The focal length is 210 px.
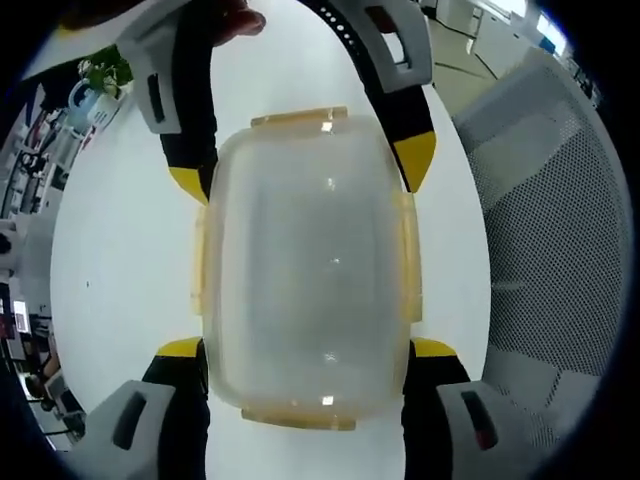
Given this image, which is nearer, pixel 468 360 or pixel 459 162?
pixel 468 360

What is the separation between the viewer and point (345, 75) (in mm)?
212

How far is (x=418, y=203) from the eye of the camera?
0.548ft

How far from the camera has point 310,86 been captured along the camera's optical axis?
21.4cm

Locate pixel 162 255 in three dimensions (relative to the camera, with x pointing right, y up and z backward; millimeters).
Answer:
(-173, -16, -196)

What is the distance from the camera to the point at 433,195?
0.17 m

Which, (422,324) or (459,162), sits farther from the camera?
(459,162)

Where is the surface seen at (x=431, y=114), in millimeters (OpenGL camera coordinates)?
(135, 147, -184)

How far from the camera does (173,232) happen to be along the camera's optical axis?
199 millimetres

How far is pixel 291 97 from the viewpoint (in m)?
0.21

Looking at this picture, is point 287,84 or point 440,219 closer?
point 440,219

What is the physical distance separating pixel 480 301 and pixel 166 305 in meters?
0.31

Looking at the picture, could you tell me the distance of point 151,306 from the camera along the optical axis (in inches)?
7.32

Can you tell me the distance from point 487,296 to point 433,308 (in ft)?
0.20

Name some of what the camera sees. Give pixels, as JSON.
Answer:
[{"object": "white desk", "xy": [120, 250]}]

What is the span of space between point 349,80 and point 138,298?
385 millimetres

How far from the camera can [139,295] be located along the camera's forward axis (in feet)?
0.63

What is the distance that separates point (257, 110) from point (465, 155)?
9.66 inches
